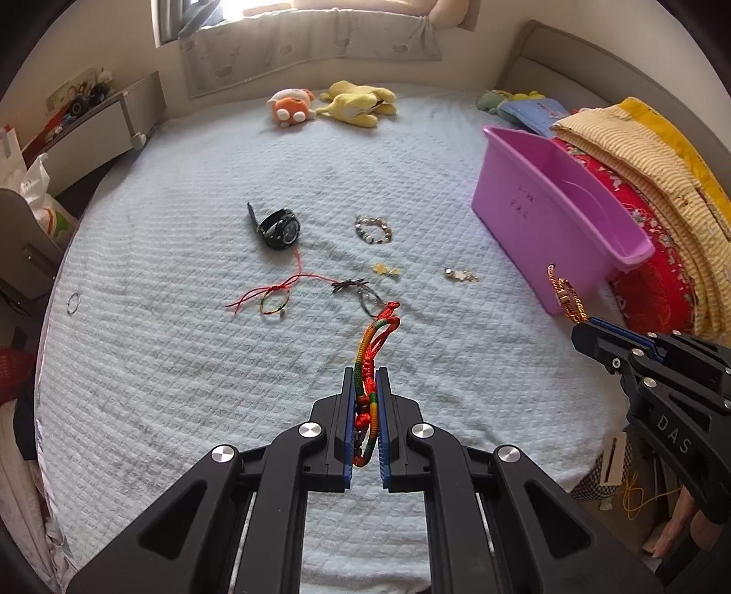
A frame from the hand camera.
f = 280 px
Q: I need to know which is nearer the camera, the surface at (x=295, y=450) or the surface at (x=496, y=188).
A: surface at (x=295, y=450)
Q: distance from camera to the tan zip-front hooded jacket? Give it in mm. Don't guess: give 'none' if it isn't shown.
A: none
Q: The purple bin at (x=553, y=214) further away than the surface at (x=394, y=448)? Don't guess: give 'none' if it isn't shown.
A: yes
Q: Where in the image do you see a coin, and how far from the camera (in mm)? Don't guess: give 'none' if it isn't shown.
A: none
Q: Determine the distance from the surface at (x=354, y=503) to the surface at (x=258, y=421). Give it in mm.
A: 148
